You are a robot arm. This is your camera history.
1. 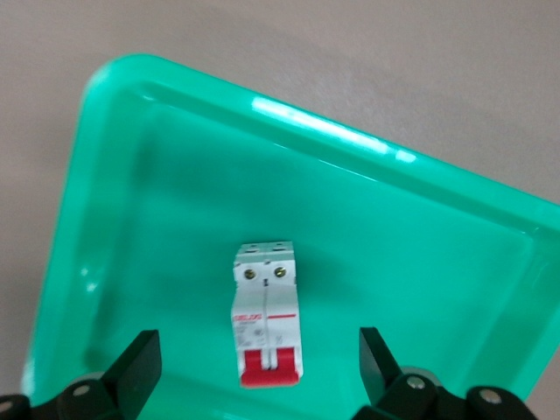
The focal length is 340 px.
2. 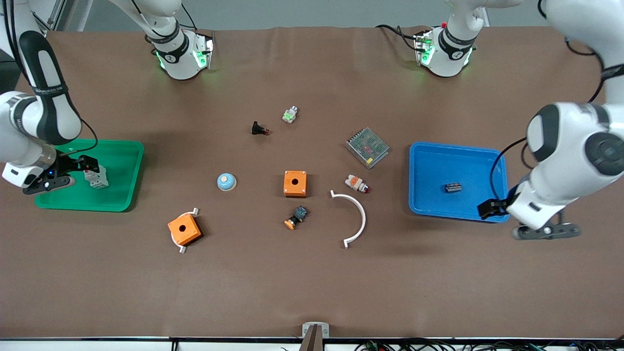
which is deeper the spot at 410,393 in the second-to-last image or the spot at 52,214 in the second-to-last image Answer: spot at 52,214 in the second-to-last image
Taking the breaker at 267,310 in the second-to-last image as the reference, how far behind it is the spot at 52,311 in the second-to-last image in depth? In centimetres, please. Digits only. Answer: 3.9
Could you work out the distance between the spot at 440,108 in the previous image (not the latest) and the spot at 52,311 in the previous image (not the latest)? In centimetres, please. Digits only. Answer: 28.6
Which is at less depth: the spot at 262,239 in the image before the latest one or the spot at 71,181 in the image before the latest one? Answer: spot at 71,181 in the image before the latest one
